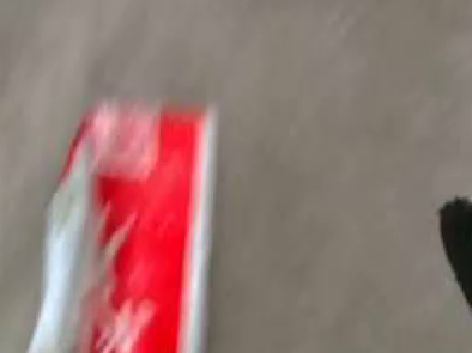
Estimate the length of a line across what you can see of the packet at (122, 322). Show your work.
Physical size ≈ 8.7 cm
Edges: (36, 319), (206, 326)
Size in pixels = √((206 − 36)² + (326 − 319)²) = 170 px
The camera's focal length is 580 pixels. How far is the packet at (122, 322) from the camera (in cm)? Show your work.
Depth = focal length × physical size / size in pixels = 580 × 8.7 / 170 = 29.7 cm
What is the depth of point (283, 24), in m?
0.35
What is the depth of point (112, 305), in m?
0.30
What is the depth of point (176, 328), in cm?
29.3
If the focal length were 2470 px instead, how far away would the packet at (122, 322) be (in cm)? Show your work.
Depth = focal length × physical size / size in pixels = 2470 × 8.7 / 170 = 126.4 cm
